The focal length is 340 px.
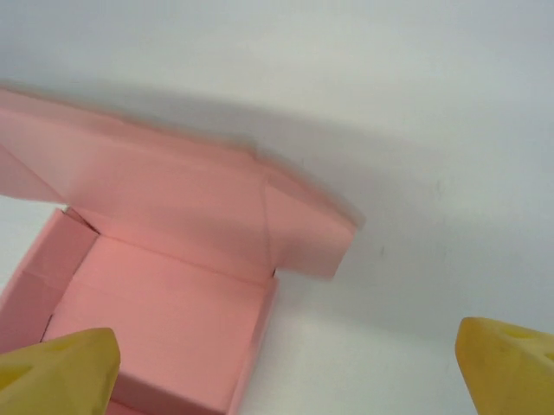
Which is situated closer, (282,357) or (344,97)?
(282,357)

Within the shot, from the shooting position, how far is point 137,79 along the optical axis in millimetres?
315

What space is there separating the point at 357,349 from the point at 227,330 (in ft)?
0.282

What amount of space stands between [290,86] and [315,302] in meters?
0.191

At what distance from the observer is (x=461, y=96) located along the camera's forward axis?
298mm

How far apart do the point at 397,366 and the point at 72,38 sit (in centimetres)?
41.6

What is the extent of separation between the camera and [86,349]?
81mm

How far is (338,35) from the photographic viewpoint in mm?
332

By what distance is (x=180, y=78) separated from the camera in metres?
0.315

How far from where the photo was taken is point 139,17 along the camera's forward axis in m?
0.350

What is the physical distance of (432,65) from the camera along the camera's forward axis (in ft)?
1.028

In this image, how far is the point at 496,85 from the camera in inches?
11.91

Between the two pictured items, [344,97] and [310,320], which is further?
[344,97]

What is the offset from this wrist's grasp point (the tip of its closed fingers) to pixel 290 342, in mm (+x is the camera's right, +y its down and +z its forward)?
(7, 53, 128)

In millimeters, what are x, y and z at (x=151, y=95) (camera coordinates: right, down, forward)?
(-117, -102, 308)

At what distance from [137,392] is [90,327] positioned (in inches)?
2.14

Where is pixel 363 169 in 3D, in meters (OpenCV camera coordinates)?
(0.068, -0.030, 0.271)

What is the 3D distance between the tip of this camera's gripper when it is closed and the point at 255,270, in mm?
122

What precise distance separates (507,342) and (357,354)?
158mm

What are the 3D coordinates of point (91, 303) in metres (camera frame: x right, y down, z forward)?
(-0.131, 0.067, 0.233)

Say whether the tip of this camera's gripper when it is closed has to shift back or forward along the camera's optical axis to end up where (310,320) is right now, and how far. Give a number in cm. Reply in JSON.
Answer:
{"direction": "forward", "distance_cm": 13.3}

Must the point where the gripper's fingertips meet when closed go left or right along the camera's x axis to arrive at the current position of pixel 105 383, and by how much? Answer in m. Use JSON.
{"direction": "left", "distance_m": 0.047}

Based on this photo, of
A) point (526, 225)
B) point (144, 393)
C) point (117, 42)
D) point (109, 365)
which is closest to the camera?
point (109, 365)

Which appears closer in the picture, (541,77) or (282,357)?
(282,357)

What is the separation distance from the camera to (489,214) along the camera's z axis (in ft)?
0.831

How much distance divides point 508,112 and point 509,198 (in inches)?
3.32

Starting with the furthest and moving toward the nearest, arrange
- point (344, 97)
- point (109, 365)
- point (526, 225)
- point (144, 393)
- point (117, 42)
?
1. point (117, 42)
2. point (344, 97)
3. point (526, 225)
4. point (144, 393)
5. point (109, 365)
